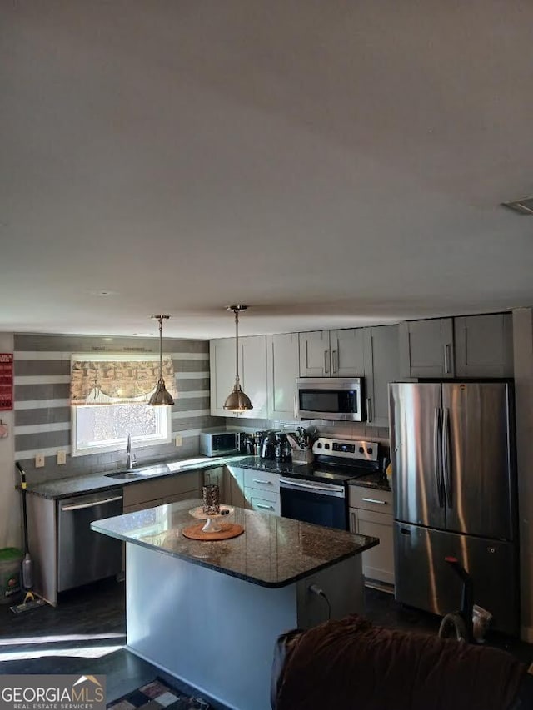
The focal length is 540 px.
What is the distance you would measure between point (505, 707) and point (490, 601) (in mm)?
2720

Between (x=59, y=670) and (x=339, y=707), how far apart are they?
8.58 ft

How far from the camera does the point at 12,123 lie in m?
0.83

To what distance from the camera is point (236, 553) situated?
286 centimetres

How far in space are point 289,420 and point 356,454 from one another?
0.87 metres

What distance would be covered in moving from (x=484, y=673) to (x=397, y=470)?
2820mm

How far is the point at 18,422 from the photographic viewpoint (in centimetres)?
456

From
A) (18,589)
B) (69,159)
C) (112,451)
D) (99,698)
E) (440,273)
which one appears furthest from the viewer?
(112,451)

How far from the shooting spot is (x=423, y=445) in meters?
3.91

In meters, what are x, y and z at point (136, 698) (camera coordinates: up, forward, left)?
(-1.94, 3.03, 0.73)

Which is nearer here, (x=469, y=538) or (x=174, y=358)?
(x=469, y=538)

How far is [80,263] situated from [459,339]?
9.70ft

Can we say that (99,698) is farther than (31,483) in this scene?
No

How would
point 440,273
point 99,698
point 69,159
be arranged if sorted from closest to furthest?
point 69,159, point 440,273, point 99,698

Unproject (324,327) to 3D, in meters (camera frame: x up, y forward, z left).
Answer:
(0.25, 4.84, -0.52)

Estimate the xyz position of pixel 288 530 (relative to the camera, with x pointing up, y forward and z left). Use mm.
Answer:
(-1071, 3273, -134)

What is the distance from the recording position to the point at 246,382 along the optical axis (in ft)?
19.2

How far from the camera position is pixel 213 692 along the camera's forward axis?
307 centimetres

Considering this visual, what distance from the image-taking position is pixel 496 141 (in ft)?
3.05

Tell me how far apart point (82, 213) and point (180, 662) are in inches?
116

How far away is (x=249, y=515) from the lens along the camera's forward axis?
3.63m

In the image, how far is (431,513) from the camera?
12.7 ft

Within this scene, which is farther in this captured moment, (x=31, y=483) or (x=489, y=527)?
(x=31, y=483)
